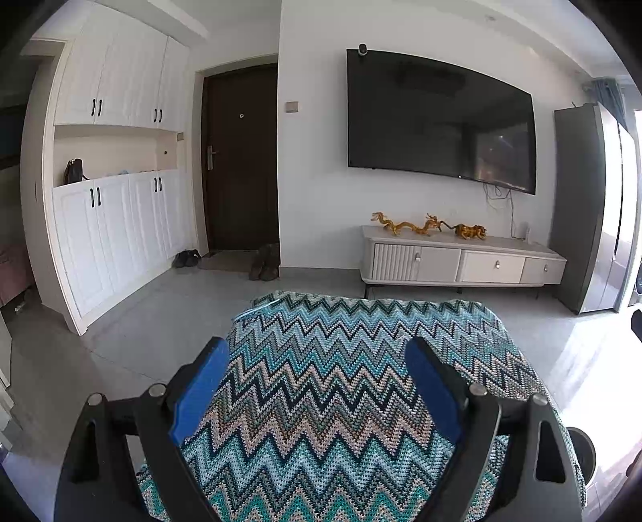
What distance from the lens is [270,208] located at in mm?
2302

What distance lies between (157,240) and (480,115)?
2829 millimetres

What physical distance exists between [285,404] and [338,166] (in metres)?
1.53

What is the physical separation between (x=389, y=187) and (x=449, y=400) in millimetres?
1648

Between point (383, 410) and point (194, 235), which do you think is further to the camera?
point (194, 235)

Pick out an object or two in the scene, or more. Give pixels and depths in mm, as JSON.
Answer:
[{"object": "zigzag-patterned teal cloth", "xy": [321, 402], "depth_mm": 317}, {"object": "dark door", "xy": [241, 161], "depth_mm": 2179}]

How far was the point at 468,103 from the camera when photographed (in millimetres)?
1199

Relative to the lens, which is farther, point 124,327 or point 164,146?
point 164,146

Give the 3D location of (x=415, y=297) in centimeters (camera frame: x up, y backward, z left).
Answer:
(-17.4, -152.3, -64.0)

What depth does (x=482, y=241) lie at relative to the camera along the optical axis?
4.717 feet

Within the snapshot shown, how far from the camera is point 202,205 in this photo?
92.51 inches

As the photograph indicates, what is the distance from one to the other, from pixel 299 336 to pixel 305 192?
1.36m

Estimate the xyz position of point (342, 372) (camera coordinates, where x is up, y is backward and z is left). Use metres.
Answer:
(-0.164, -0.373, -0.041)

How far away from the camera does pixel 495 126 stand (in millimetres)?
1222

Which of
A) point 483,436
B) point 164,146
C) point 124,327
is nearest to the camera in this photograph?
point 483,436

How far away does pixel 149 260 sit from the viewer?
179.9 centimetres

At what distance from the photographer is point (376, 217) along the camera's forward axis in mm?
1516

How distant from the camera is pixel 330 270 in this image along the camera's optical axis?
1816 millimetres
